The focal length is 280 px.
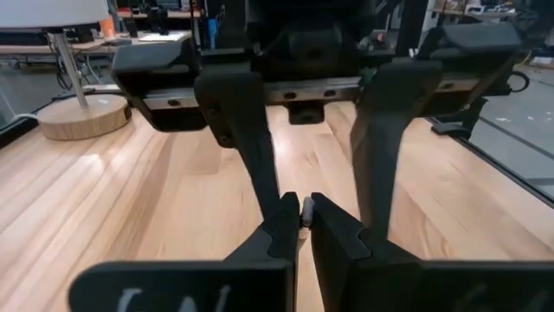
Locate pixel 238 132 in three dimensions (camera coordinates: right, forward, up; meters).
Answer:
(-0.018, 0.122, 0.011)

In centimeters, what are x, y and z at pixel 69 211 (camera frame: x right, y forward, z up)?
(-23.2, 30.6, -5.8)

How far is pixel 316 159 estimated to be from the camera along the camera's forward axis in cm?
40.1

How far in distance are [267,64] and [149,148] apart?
1.162 ft

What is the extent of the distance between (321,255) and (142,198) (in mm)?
296

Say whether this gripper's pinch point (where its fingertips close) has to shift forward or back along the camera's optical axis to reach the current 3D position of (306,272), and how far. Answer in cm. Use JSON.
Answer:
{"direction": "forward", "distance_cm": 13.1}

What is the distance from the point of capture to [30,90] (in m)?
2.768

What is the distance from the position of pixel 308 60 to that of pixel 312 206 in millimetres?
71

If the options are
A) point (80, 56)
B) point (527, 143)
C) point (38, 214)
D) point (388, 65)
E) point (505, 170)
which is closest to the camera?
point (388, 65)

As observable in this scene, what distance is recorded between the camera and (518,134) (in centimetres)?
228.8

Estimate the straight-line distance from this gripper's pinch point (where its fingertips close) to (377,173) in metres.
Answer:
0.033

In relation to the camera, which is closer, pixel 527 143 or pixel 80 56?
pixel 80 56

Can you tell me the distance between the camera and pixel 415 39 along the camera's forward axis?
570mm

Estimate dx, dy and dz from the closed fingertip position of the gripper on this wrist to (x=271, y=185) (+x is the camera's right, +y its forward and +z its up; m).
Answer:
(-0.013, 0.007, 0.008)

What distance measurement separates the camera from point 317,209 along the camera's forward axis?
0.088m

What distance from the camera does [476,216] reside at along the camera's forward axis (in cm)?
30.2

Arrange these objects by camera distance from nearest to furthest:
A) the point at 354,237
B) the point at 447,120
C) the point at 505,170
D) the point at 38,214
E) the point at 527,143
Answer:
the point at 354,237 < the point at 38,214 < the point at 505,170 < the point at 447,120 < the point at 527,143

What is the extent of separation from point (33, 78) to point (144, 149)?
12.266 feet

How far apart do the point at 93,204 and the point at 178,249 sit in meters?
0.134

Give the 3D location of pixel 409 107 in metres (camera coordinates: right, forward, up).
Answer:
(0.059, 0.126, 0.023)

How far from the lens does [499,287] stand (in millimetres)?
36

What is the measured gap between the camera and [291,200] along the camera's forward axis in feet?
0.320

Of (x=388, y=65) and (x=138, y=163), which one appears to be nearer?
(x=388, y=65)

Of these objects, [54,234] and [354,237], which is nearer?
[354,237]

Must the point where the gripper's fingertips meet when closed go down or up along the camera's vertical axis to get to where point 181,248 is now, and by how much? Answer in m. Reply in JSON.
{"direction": "down", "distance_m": 0.065}

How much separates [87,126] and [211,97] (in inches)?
17.22

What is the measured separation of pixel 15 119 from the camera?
0.478m
